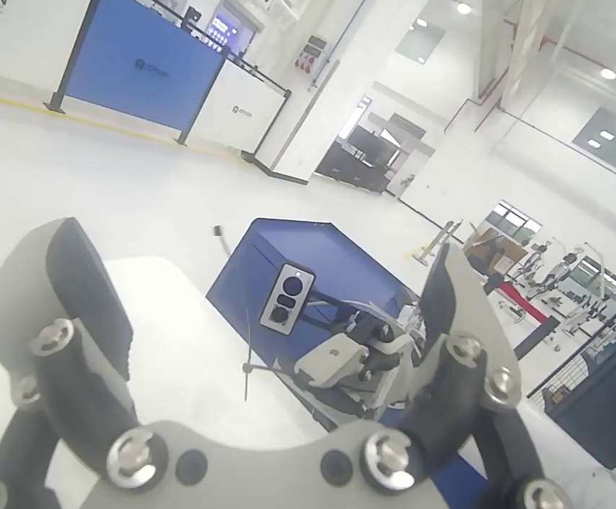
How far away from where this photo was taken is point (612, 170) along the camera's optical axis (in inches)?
229.42

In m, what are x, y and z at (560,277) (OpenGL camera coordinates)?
(4.308, -0.382, -6.209)

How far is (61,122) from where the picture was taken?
7.758 ft

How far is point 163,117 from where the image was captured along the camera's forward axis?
3.33 metres

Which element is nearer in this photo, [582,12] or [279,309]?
[279,309]

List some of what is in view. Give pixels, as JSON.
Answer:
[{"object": "zip tie", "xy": [246, 368]}]

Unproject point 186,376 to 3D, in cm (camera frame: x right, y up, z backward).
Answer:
(-17.5, -17.7, -49.1)

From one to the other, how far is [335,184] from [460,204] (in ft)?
8.15

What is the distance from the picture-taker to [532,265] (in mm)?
6485

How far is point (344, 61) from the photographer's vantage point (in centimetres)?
415.3

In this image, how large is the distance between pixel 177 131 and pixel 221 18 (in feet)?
8.16

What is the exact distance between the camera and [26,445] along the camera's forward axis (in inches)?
2.55

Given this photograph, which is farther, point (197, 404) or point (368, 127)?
point (368, 127)

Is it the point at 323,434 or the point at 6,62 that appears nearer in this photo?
the point at 323,434

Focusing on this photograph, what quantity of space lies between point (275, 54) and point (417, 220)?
13.044ft

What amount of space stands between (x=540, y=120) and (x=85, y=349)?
780.3cm

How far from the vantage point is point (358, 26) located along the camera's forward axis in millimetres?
3947

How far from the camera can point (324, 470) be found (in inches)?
2.41
